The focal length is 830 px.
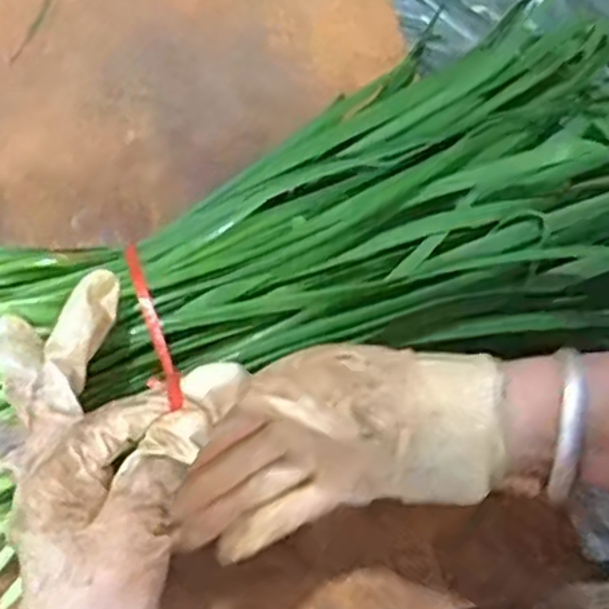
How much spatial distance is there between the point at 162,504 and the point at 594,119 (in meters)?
0.292

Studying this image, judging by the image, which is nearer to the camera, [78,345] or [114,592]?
[114,592]

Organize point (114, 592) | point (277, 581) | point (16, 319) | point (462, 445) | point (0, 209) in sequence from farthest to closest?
1. point (0, 209)
2. point (277, 581)
3. point (16, 319)
4. point (462, 445)
5. point (114, 592)

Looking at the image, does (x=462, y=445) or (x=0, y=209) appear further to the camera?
(x=0, y=209)

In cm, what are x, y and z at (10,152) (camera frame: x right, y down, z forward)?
(-18.0, -9.3, 49.1)

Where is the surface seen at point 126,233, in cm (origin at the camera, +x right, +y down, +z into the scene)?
(-10.4, -4.1, 47.3)

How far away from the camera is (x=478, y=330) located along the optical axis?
0.403 meters

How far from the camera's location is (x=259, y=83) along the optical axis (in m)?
0.516

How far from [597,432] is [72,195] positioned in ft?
1.023

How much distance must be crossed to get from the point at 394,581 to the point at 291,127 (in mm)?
265

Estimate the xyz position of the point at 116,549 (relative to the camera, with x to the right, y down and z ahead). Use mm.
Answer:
(-66, 86, 287)

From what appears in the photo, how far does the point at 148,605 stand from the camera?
0.292 metres

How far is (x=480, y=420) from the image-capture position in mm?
310

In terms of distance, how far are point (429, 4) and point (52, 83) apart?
0.318 metres

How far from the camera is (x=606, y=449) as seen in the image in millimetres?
326

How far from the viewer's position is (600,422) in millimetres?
324

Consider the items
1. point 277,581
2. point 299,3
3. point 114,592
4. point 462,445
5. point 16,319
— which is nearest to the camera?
point 114,592

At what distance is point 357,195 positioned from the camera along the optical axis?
410mm

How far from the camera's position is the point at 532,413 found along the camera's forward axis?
318mm

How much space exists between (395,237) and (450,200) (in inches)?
1.26

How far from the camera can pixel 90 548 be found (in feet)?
0.939

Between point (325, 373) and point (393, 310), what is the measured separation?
3.00 inches

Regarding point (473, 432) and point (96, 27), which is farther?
point (96, 27)
